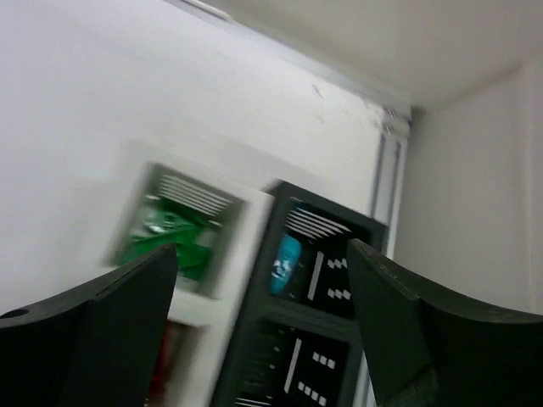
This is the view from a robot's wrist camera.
How far into the scene is pixel (99,290), counting from the camera in inches?
3.6 inches or so.
Is the camera closer to pixel (298,47) than to pixel (420,375)? True or false?
false
How far is it from pixel (298,47) over to pixel (278,187) in inches?
It's about 11.4 inches.
Distance from camera to pixel (175,141): does it exceed 40 inches? True or false?
false
How far does the camera sit from pixel (278,187) in inches?
The camera is 10.3 inches from pixel (278,187).
